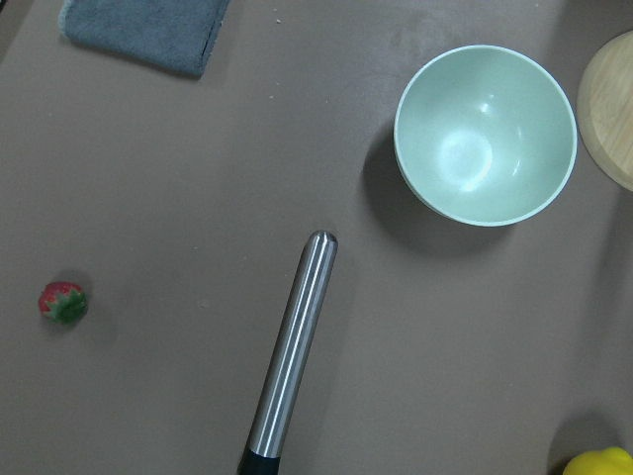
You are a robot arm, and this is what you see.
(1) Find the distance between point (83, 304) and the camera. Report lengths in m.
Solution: around 0.347 metres
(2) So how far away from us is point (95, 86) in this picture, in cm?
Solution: around 37.8 centimetres
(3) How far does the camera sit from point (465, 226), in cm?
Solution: around 37.9 centimetres
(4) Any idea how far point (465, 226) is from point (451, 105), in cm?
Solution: around 9.9 centimetres
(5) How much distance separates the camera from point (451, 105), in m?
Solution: around 0.369 metres
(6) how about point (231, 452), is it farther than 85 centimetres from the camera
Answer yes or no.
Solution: no
